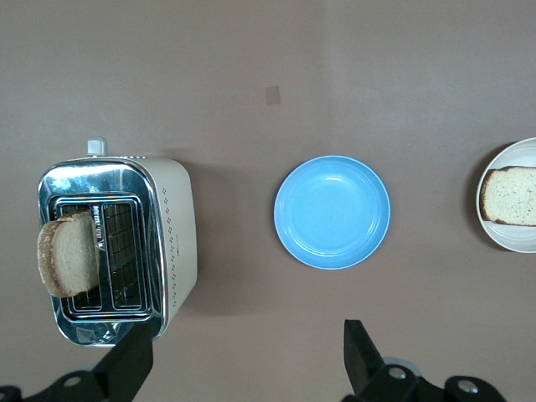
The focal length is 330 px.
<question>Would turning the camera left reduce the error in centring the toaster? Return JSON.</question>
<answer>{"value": "yes"}</answer>
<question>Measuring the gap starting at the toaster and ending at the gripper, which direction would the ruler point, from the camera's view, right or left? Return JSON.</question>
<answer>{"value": "right"}</answer>
